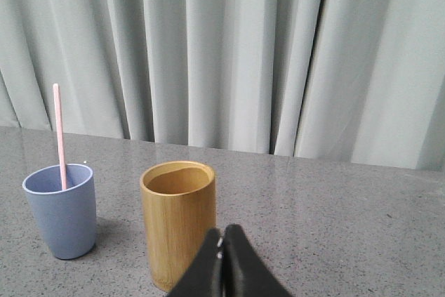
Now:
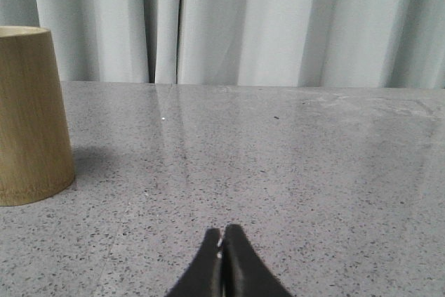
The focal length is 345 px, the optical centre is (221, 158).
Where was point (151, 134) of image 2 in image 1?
[272, 225]
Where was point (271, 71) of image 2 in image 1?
[389, 151]
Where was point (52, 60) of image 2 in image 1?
[214, 197]
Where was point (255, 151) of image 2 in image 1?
[364, 261]
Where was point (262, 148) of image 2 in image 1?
[372, 258]
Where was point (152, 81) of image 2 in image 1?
[272, 153]
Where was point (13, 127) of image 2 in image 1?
[185, 247]
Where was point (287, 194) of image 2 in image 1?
out of view
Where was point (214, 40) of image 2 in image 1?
[333, 121]
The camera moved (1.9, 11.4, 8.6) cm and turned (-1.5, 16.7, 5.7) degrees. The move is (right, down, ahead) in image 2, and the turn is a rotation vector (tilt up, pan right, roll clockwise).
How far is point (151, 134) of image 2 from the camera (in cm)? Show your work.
Match in image 1: (272, 225)
Lens distortion: small
With the camera's turn undone = (272, 225) rotated by (1.5, -16.7, -5.7) degrees = (177, 215)
Disparity in y = 215 - 134 = 81 px
Pixels from centre = 215 - 158 = 57 px
Depth = (focal length * move down - pixels from centre * move ahead) / disparity = (345 * 11.4 - 57 * 8.6) / 81 = (3933 - 490.2) / 81 = 3442.8 / 81 = 42.5 cm
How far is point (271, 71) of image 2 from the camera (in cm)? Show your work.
Match in image 1: (389, 151)
Lens distortion: small
With the camera's turn undone = (389, 151) rotated by (1.5, -16.7, -5.7) degrees = (276, 132)
Disparity in y = 132 - 71 = 61 px
Pixels from centre = 132 - 158 = -26 px
Depth = (focal length * move down - pixels from centre * move ahead) / disparity = (345 * 11.4 - (-26) * 8.6) / 61 = (3933 - (-223.6)) / 61 = 4156.6 / 61 = 68.1 cm
